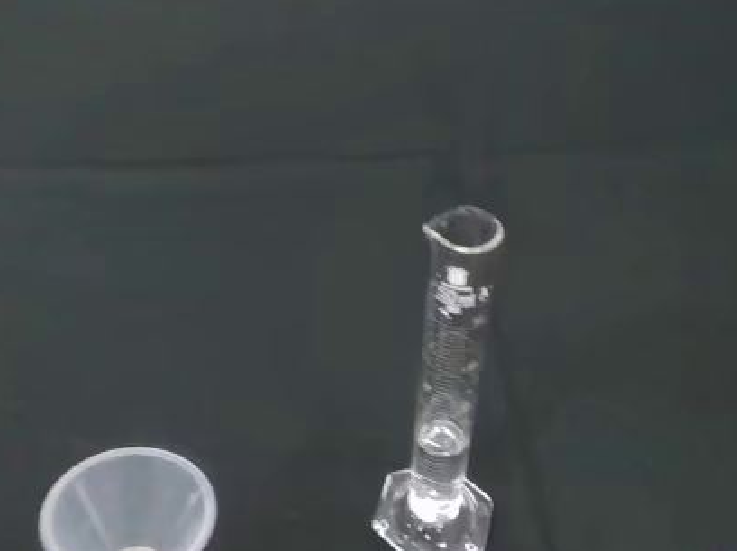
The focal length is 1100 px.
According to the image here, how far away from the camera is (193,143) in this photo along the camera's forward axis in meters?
0.789

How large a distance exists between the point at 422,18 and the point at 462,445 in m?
0.505

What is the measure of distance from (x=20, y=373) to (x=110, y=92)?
11.18 inches

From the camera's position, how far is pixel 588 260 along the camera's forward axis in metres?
0.711

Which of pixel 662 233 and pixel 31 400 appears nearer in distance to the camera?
pixel 31 400

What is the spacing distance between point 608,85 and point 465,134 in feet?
0.435

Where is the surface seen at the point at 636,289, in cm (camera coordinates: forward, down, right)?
(69.3, 0.8, 16.7)

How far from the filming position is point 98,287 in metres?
0.679

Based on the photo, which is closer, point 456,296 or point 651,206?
point 456,296

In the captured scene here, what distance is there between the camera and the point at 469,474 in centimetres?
58.8

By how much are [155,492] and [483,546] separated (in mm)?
190

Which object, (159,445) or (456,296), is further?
(159,445)

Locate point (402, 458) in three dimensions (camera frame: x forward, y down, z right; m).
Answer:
(0.593, 0.098, 0.018)

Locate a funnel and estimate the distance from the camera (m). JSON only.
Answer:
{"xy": [127, 521], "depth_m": 0.436}

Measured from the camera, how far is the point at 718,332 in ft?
2.193

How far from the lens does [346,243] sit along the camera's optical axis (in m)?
0.715

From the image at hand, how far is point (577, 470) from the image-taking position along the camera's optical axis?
59.2 centimetres

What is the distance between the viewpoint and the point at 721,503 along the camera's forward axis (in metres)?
0.580
